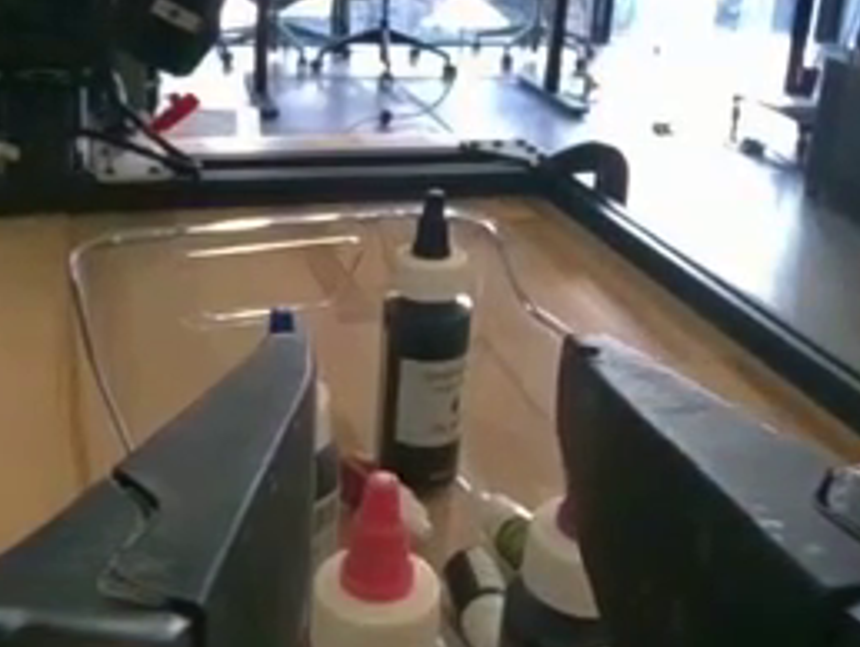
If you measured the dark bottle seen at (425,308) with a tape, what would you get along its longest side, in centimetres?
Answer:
Around 12.1 centimetres, longest side.
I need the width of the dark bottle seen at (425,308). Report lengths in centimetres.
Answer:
Somewhere near 3.2 centimetres.
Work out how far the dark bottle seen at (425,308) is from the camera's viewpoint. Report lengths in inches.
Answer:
Looks like 16.2 inches.
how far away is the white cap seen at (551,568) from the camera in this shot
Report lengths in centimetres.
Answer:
It's about 24.5 centimetres away.
